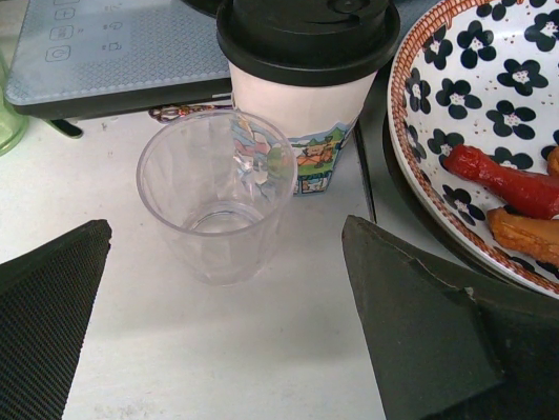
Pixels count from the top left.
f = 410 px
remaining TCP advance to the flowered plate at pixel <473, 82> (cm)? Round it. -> 13
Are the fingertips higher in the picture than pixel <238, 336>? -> yes
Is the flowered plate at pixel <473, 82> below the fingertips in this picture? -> no
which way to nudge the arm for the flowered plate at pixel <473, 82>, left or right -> right
